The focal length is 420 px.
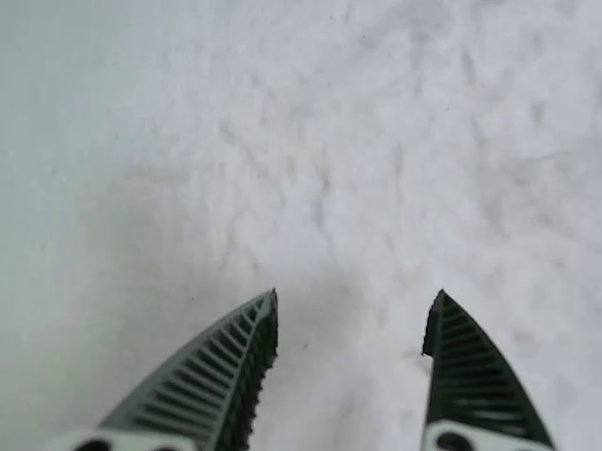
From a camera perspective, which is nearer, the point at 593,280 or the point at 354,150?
the point at 593,280

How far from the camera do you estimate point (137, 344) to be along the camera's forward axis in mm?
185

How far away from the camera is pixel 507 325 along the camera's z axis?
151 millimetres

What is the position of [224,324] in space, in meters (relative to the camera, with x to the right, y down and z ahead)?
(-0.019, 0.025, 0.107)

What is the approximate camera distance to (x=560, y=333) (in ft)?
0.481

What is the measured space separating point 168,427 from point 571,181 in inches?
6.15

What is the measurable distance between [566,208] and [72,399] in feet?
0.706

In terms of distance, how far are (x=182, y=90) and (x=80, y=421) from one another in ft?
0.517

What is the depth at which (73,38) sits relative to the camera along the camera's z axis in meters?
0.237

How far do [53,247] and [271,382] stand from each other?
12.7 cm

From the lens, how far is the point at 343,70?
19.1 centimetres

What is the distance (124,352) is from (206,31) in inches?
6.25

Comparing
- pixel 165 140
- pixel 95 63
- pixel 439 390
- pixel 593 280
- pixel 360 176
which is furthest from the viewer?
pixel 95 63

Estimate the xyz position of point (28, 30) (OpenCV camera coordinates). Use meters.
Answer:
(-0.159, -0.115, 0.248)

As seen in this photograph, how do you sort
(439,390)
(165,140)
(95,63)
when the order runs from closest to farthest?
(439,390) → (165,140) → (95,63)

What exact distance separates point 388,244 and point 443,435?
102 millimetres

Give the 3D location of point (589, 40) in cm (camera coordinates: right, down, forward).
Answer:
(11.4, -7.3, 16.7)

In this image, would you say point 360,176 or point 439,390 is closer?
point 439,390

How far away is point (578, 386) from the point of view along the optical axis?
0.142m

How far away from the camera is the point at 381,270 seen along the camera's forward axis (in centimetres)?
16.6

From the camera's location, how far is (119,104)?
8.57 inches

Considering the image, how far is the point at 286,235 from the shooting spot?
0.179m
